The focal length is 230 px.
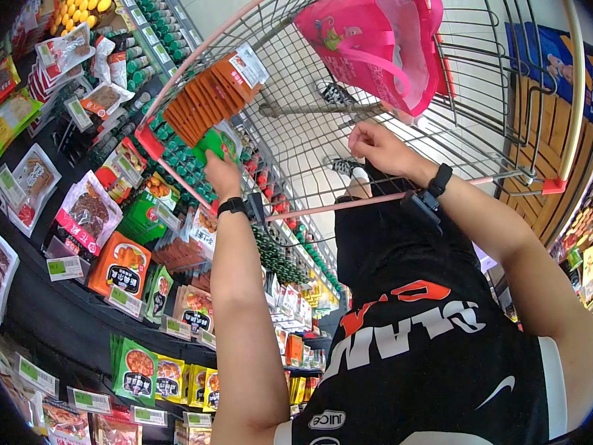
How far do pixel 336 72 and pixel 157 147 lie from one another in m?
0.439

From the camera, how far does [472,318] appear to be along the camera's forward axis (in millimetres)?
197

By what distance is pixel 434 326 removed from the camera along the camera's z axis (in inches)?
7.89

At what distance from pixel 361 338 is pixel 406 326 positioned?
6.3cm

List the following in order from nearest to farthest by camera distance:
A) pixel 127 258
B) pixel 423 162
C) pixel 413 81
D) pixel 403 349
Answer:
pixel 403 349, pixel 423 162, pixel 413 81, pixel 127 258

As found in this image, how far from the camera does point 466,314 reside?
20.3 cm

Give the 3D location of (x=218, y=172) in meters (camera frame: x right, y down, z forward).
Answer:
(-0.177, -0.110, 0.484)

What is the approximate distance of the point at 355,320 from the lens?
1.068ft

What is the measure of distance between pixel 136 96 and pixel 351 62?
2.295 ft

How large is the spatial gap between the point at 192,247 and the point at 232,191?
1.096 ft

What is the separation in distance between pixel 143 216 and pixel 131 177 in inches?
7.52

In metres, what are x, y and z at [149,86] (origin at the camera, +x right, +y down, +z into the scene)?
(-0.497, -0.445, 0.538)

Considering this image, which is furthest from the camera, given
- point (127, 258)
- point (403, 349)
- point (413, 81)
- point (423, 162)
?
point (127, 258)

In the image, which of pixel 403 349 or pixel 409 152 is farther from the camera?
pixel 409 152

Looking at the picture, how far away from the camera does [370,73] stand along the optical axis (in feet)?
1.222

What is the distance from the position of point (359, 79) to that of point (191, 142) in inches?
17.04

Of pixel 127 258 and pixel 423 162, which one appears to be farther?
pixel 127 258

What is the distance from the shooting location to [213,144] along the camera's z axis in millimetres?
520

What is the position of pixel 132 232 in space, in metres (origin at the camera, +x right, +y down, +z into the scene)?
(-0.569, 0.042, 0.636)

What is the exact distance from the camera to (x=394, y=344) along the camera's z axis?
0.215 meters

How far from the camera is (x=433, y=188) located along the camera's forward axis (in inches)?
11.87

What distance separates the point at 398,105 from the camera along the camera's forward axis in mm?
382

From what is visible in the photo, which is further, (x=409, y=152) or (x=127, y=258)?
(x=127, y=258)
